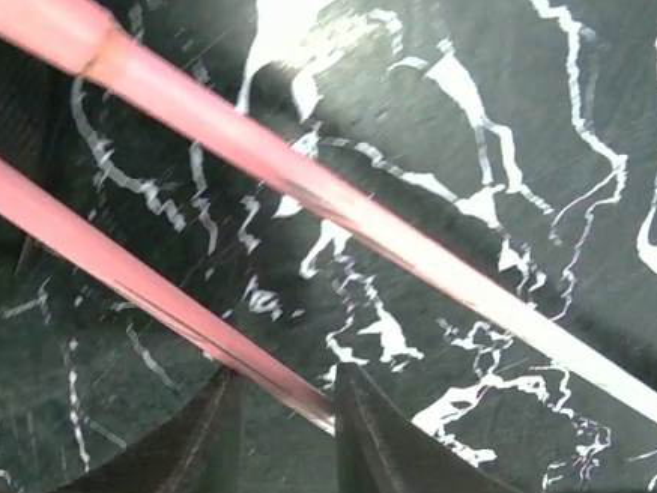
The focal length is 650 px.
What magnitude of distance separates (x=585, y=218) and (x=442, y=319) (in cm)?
4.4

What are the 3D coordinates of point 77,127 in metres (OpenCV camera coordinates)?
(-0.048, -0.023, 0.122)

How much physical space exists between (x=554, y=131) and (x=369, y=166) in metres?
0.04

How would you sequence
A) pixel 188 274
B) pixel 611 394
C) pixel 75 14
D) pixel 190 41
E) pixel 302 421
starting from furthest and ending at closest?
pixel 611 394
pixel 302 421
pixel 188 274
pixel 190 41
pixel 75 14

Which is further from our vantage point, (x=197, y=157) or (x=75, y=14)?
(x=197, y=157)

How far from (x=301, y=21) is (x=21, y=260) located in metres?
0.07

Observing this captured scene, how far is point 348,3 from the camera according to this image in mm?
124

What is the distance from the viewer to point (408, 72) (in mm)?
134

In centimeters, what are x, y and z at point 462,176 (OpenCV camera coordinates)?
(3.0, -1.6, 15.2)

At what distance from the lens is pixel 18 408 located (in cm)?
15.4

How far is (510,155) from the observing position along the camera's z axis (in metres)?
0.15

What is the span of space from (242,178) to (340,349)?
5.8 centimetres

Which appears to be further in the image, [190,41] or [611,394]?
[611,394]

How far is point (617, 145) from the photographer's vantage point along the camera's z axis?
0.16 m

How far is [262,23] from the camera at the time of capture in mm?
122

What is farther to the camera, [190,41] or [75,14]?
[190,41]

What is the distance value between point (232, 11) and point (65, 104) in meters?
0.04

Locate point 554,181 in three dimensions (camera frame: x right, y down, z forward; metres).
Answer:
(0.054, -0.015, 0.159)

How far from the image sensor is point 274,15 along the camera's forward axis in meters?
0.12

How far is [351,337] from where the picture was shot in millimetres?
170

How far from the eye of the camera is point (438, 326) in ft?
0.58

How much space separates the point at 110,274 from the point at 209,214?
0.03 metres

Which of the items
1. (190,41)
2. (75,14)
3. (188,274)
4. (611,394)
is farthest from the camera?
(611,394)
